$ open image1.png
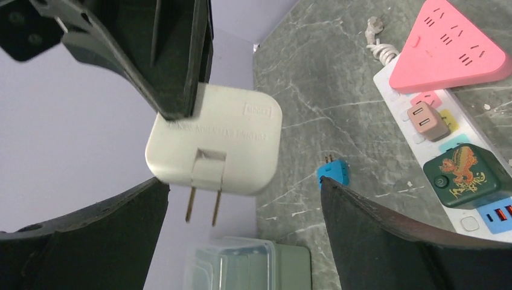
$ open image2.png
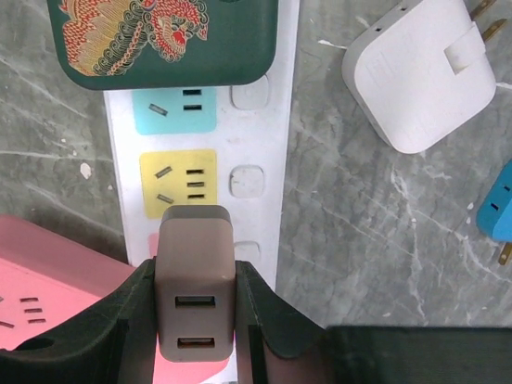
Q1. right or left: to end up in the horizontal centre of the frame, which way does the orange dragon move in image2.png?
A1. Right.

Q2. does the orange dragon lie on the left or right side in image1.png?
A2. Right.

